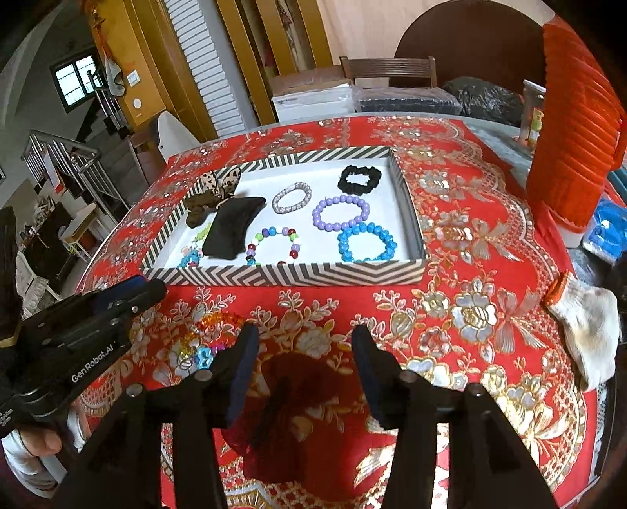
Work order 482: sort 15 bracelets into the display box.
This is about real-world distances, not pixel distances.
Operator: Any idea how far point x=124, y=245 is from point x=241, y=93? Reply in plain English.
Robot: Just about 107.8 centimetres.
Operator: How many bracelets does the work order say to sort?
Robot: The work order says to sort 15 bracelets.
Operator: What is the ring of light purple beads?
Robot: A beaded bracelet.
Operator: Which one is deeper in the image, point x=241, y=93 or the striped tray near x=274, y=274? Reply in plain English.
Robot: Probably point x=241, y=93.
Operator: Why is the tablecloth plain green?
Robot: It isn't plain green; it's red with a gold and white floral pattern.
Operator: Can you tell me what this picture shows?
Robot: A gripper's black jaws reach over a table with a red and gold floral cloth, where a tray holds beaded bracelets, a dark pouch and other small accessories, with more colourful beads lying on the cloth.
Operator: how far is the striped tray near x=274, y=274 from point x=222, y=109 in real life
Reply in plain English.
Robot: Roughly 123.0 centimetres.
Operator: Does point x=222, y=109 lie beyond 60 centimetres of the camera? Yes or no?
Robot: yes
